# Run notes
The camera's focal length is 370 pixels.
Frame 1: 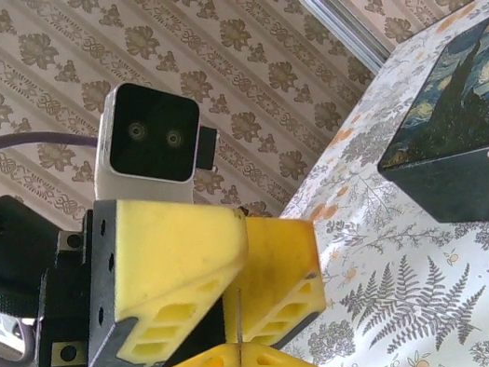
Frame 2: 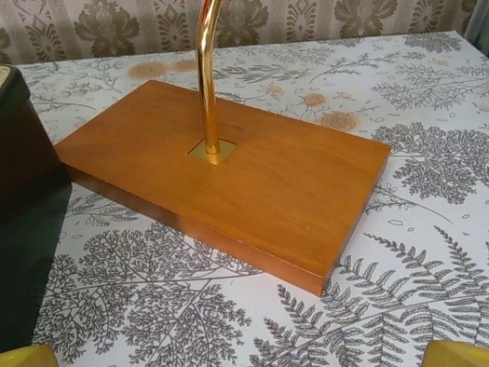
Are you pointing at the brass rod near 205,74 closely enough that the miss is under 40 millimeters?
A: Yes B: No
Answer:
B
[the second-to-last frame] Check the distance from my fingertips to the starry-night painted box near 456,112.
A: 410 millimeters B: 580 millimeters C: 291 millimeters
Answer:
C
